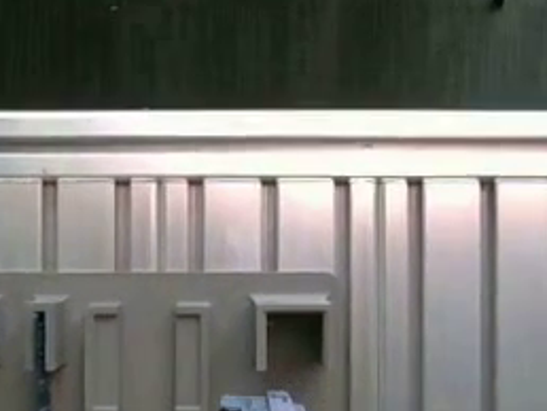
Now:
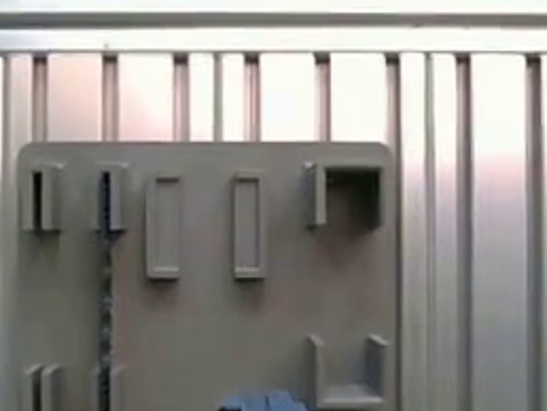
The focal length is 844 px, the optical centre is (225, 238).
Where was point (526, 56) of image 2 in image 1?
[481, 180]
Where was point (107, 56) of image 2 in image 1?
[46, 181]
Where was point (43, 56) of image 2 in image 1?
out of view
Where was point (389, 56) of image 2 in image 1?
[338, 180]
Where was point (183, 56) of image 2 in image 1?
[125, 180]
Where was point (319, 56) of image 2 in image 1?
[265, 180]
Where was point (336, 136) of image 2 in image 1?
[282, 266]
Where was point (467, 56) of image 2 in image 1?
[419, 180]
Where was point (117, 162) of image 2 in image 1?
[54, 296]
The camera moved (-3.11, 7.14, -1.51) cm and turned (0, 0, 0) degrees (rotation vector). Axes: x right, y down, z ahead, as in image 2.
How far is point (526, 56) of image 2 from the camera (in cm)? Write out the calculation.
Same point in image 1: (481, 180)
Lens distortion: small
Without the rotation = (481, 180) rotated by (0, 0, 0) degrees = (481, 180)
Disparity in y = 180 - 56 = 124 px
Pixels from centre = 180 - 238 = -58 px
Depth = (focal length * move down - pixels from centre * move ahead) / disparity = (844 * 7.14 - (-58) * (-1.51)) / 124 = (6026.16 - 87.58) / 124 = 5938.58 / 124 = 47.9 cm
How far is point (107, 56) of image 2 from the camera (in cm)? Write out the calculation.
Same point in image 1: (46, 181)
Lens distortion: small
Without the rotation = (46, 181) rotated by (0, 0, 0) degrees = (46, 181)
Disparity in y = 181 - 56 = 125 px
Pixels from centre = 181 - 238 = -57 px
Depth = (focal length * move down - pixels from centre * move ahead) / disparity = (844 * 7.14 - (-57) * (-1.51)) / 125 = (6026.16 - 86.07) / 125 = 5940.09 / 125 = 47.5 cm
